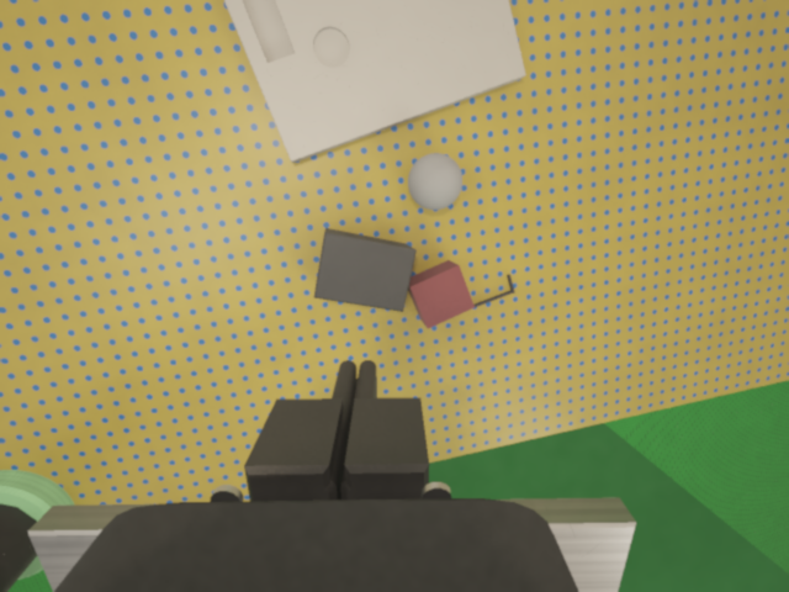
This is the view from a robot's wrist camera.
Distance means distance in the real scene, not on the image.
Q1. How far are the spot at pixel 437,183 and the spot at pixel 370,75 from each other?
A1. 8.8 centimetres

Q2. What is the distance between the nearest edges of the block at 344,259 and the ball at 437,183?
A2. 3.0 centimetres

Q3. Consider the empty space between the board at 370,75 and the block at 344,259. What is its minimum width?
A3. 5.2 centimetres

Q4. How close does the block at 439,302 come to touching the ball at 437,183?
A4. 4.4 centimetres

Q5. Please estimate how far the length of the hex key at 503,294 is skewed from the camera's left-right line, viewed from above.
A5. 19°

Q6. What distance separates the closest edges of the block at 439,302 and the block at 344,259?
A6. 0.5 centimetres

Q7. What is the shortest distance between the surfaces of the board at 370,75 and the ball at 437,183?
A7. 2.9 centimetres

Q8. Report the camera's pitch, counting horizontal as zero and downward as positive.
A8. 74°

